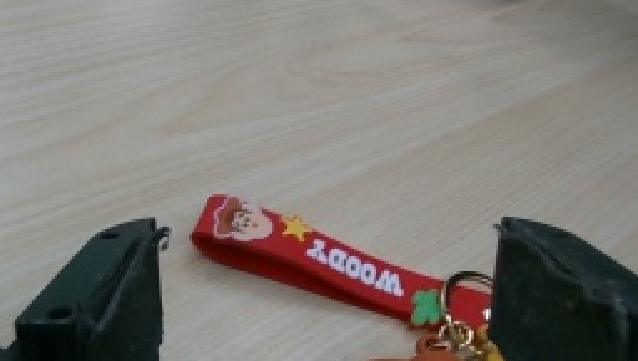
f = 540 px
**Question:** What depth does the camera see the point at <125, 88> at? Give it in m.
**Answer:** 0.215 m

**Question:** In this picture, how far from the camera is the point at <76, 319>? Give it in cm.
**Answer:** 6.3 cm

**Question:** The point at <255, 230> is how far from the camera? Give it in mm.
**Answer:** 157 mm

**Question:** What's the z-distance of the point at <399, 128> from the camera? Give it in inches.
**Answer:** 9.5 in

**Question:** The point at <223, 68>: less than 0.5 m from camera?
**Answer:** Yes

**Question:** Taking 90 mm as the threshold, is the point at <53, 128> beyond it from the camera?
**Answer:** Yes

